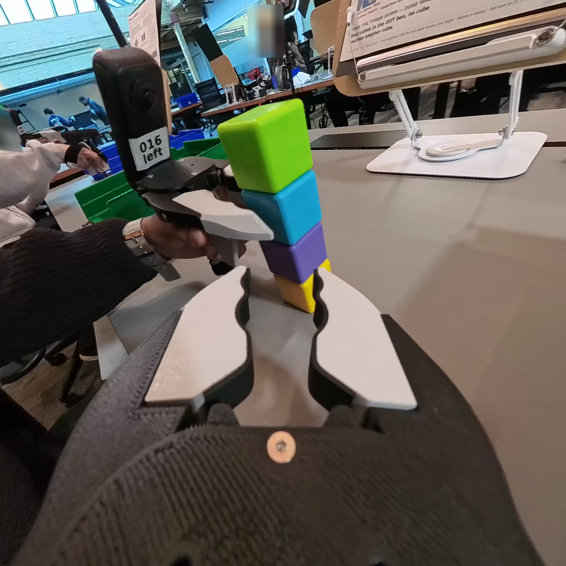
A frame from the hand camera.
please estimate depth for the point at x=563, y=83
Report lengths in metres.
It's 1.428 metres away.
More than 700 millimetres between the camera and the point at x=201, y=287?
No.
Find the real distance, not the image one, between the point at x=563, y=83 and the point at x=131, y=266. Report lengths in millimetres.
2489 millimetres or so.
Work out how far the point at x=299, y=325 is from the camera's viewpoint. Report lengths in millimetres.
It's roughly 233 millimetres from the lens.
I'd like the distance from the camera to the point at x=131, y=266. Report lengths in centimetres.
The camera is 28.1 centimetres from the point at x=131, y=266.
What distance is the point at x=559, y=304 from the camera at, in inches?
7.2 inches.
